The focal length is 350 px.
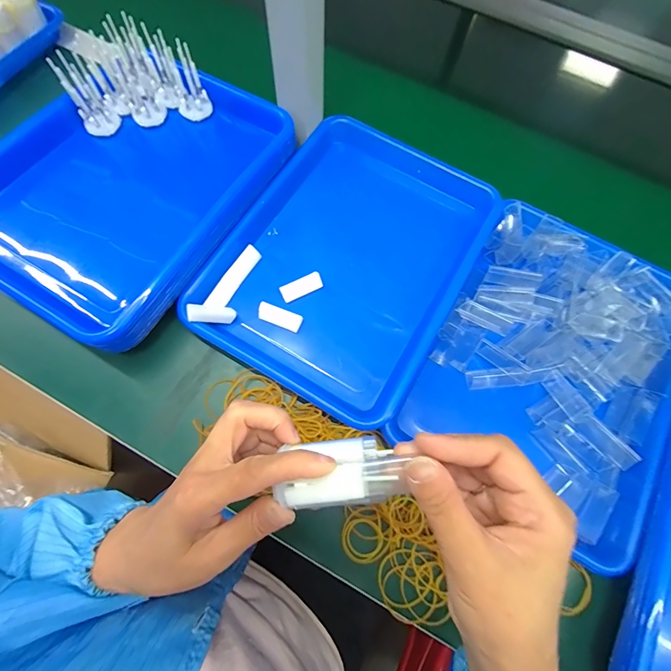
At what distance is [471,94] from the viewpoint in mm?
1090

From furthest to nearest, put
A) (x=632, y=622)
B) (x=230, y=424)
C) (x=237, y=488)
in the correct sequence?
(x=632, y=622) → (x=230, y=424) → (x=237, y=488)

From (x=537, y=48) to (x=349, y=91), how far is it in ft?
2.485

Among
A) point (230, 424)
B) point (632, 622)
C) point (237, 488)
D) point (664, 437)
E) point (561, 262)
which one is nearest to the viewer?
point (237, 488)

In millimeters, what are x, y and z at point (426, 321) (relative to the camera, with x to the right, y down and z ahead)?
(97, -15, 373)

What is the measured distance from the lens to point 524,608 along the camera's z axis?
0.160 m

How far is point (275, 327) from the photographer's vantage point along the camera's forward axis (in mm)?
382

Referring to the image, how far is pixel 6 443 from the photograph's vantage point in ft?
1.623

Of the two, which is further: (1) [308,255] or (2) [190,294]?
(1) [308,255]

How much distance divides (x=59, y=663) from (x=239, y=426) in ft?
0.579

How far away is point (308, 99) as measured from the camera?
0.405 m

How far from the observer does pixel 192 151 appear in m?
0.478

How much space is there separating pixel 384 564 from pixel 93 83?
58.2 centimetres

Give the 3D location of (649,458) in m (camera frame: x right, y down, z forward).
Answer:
(0.297, 0.116, 0.331)

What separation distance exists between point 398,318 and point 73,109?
0.442 metres

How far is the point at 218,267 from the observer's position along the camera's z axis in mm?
383

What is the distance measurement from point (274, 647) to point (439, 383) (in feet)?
0.970

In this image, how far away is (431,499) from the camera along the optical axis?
0.177 metres

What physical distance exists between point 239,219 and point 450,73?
105.2cm

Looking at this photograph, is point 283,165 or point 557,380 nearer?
point 557,380

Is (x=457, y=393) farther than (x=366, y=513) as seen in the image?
Yes

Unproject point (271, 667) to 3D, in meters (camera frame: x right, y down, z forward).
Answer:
(-0.055, 0.284, 0.300)

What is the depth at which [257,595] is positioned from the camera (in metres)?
0.391
